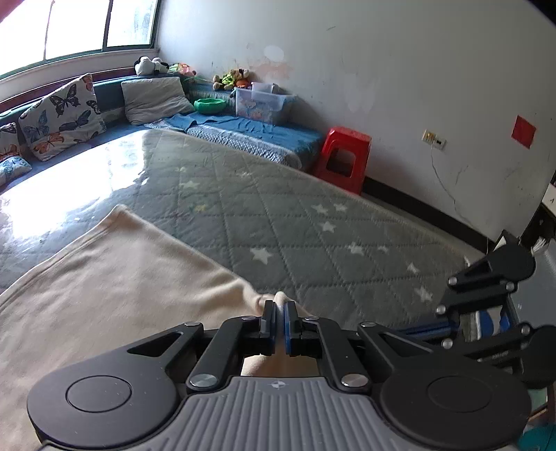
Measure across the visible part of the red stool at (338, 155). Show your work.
Actual span ≈ 31.3 cm
Edges: (321, 149), (366, 166)
Span in pixels = √((366 − 321)² + (166 − 149)²) = 48 px
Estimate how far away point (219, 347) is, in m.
0.081
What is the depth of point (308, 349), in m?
0.101
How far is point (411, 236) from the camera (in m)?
0.344
